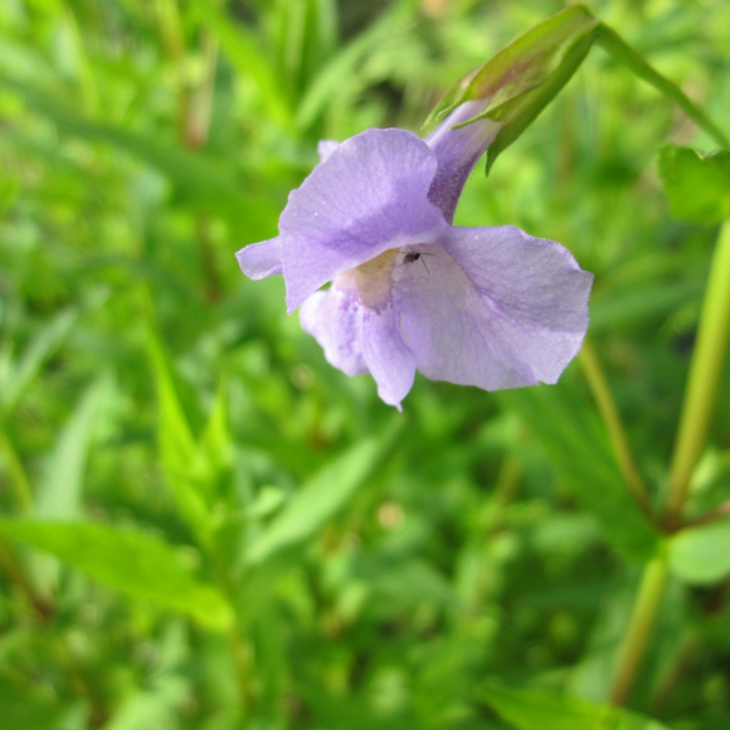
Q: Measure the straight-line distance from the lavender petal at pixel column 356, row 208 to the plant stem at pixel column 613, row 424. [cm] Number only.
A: 4.0
